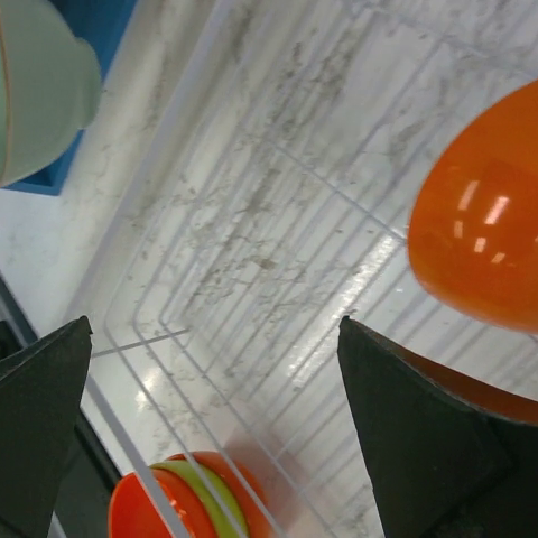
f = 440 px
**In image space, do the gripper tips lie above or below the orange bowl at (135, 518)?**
Above

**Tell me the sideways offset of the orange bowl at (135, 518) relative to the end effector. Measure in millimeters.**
Left 63 millimetres

